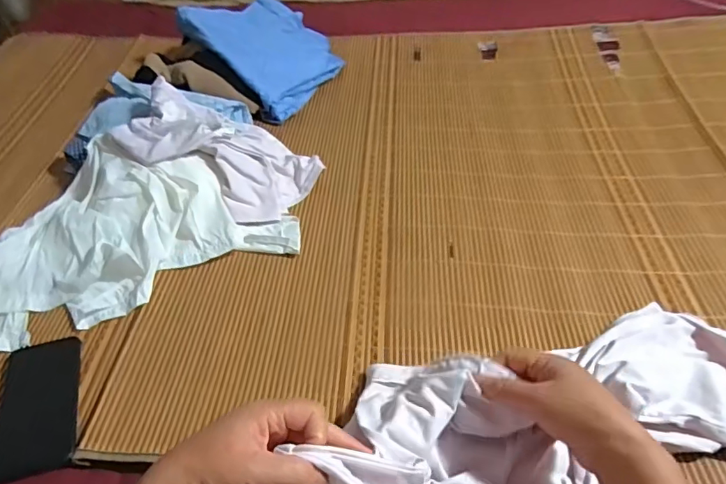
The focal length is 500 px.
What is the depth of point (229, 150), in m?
0.712
